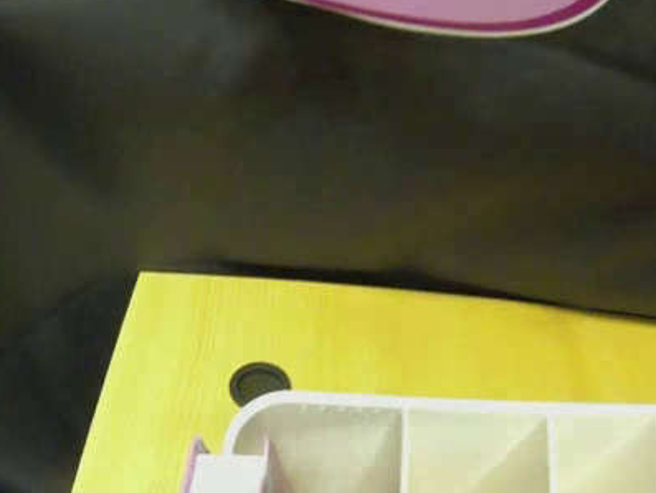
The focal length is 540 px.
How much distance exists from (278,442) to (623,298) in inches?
18.27

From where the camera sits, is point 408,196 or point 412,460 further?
point 408,196

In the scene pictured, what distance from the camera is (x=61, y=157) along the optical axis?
376 millimetres

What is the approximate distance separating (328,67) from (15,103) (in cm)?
21.9

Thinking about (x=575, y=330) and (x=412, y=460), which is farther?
(x=575, y=330)

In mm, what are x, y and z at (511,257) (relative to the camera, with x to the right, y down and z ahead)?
(177, 4, 492)

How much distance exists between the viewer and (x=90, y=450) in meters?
0.352

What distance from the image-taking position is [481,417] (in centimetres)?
24.6

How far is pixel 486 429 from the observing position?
0.831 feet

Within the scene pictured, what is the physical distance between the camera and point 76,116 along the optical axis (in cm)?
35.1

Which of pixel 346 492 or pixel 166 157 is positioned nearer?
pixel 346 492

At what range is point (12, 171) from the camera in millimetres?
360

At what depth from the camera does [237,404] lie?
411 mm

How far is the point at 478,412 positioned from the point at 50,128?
356mm

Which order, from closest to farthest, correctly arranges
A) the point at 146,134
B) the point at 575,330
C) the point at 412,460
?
1. the point at 412,460
2. the point at 146,134
3. the point at 575,330

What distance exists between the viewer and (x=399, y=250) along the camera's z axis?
493 mm

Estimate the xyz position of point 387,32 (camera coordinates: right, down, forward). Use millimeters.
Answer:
(45, -154, 311)

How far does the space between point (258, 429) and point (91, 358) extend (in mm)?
332

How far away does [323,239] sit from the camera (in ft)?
1.586

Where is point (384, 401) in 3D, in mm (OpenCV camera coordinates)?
(29, 80, 239)

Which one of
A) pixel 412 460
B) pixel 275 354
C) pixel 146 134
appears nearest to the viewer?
pixel 412 460

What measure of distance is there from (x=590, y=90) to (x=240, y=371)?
14.94 inches

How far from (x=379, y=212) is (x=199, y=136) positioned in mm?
164
